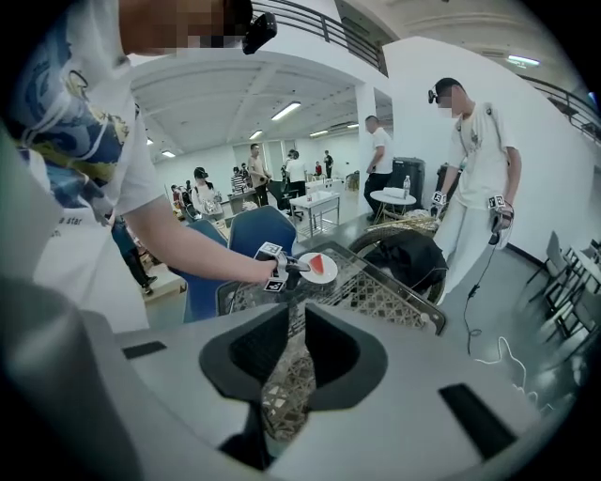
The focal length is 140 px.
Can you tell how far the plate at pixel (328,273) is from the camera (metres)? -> 0.55 m or so.
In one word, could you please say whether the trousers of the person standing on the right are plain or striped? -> Plain
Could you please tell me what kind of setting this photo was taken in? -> A large indoor room
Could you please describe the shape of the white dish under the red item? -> The white dish is round.
